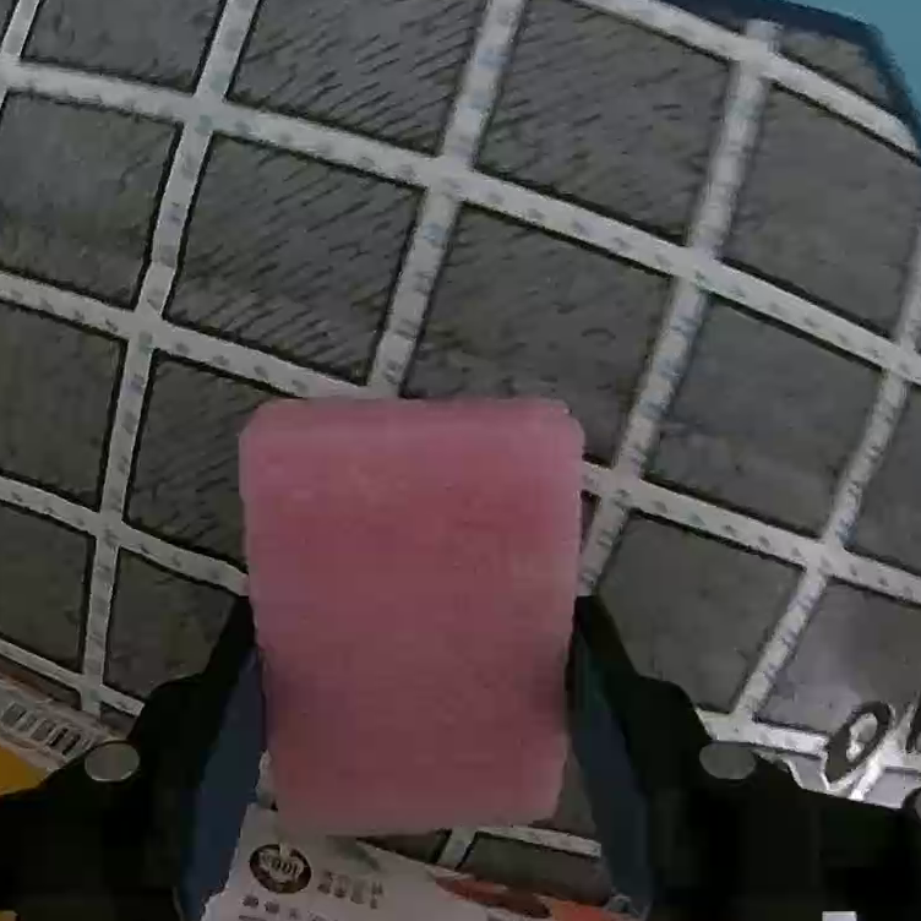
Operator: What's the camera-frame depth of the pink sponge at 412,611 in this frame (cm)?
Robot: 10.1 cm or so.
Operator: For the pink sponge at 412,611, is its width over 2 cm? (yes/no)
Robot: Yes.
